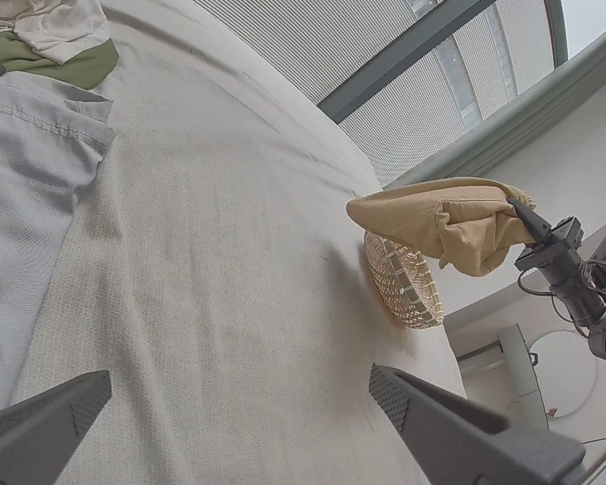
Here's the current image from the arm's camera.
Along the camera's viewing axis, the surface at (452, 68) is one thousand two hundred ninety-five millimetres out.
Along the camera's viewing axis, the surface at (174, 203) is two hundred forty-six millimetres out.
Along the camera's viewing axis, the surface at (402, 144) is one thousand six hundred fifty-five millimetres out.
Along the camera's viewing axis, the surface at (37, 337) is one hundred five millimetres out.
